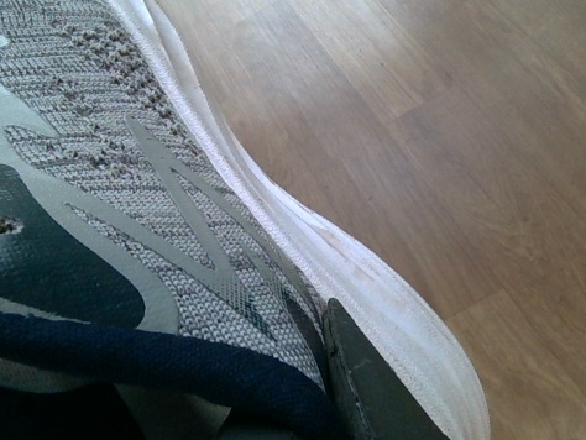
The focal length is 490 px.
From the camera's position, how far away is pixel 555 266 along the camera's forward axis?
1.772 ft

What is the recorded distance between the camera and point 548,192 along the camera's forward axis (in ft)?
1.878

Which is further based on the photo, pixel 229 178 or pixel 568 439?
pixel 568 439

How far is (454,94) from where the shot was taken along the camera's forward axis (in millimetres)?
651

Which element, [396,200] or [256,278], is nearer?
[256,278]

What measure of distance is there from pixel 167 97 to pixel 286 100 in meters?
0.601

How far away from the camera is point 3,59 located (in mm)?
106

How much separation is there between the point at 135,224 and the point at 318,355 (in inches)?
1.39

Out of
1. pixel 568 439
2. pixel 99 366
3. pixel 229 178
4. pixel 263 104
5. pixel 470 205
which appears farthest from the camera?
pixel 263 104

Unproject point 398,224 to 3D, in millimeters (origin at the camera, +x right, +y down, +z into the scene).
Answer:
(127, 5, 599)

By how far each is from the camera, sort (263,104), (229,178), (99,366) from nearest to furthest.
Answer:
(99,366), (229,178), (263,104)

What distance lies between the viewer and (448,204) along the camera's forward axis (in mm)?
594

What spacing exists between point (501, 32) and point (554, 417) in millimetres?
485

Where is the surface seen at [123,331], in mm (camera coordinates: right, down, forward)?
(-22, 14, 62)

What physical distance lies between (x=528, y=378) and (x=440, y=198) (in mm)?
216

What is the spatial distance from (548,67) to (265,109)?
0.380m

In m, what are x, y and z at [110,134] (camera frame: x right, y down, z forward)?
(-0.037, -0.018, 0.099)

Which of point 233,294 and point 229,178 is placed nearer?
point 233,294

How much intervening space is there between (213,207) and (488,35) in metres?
0.696

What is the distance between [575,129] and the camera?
594 millimetres

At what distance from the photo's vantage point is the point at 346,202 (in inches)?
24.65

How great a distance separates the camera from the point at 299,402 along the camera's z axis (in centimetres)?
6.8

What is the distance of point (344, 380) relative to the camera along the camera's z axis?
7.6 centimetres
